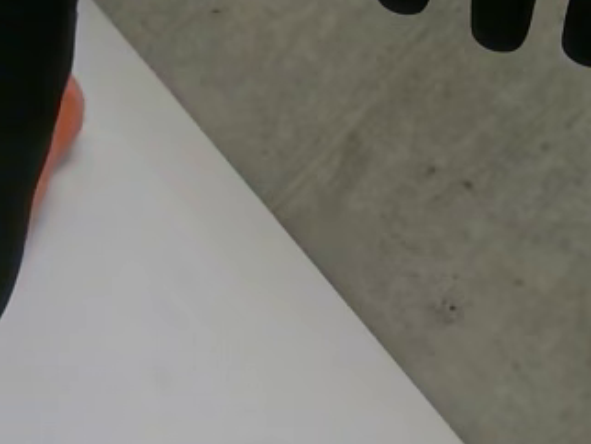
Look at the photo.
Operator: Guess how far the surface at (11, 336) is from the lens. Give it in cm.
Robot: Depth: 33.7 cm.
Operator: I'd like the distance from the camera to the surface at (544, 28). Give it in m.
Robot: Somewhere near 0.664 m.
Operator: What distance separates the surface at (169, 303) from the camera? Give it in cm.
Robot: The depth is 46.2 cm.
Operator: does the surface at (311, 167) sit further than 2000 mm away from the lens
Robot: no
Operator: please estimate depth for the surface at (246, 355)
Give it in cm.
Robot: Around 48.0 cm.
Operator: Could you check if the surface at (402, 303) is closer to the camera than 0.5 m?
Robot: no
